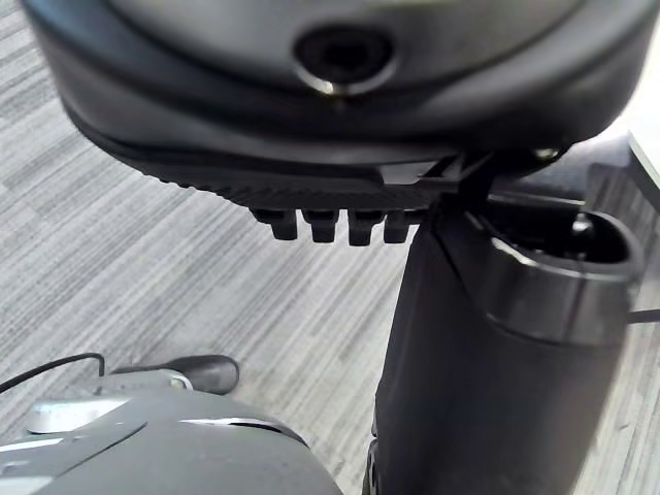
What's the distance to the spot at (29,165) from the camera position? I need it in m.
0.506 metres
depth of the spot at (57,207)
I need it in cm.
50.5 centimetres
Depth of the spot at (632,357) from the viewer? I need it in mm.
759 millimetres
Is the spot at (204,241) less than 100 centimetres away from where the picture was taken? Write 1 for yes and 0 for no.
1
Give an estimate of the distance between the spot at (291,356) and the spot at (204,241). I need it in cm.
25.8 centimetres
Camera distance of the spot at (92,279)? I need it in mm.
498 millimetres
